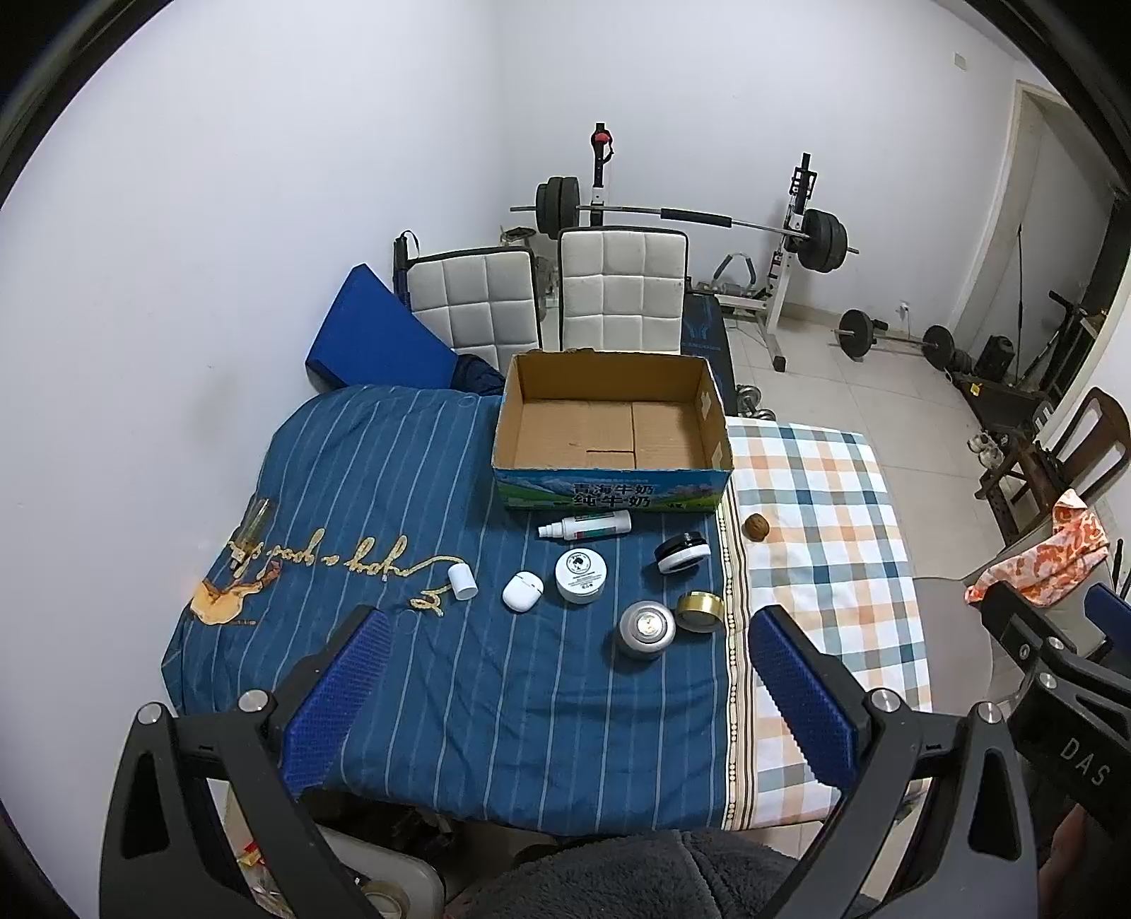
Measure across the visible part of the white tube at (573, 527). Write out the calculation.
Real size: about 12.9 cm
Edges: (539, 532), (630, 521)
Size in the image = sqrt((630 - 539)^2 + (532 - 521)^2) = 92 px
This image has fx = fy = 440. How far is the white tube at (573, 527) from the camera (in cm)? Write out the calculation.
Distance from the camera = focal length * real size / size in the image = 440 * 12.9 / 92 = 61.7 cm
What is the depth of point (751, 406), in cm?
168.0
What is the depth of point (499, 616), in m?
0.540
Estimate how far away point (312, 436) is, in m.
0.678
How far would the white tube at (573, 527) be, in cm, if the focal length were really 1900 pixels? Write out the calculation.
Distance from the camera = focal length * real size / size in the image = 1900 * 12.9 / 92 = 266.4 cm
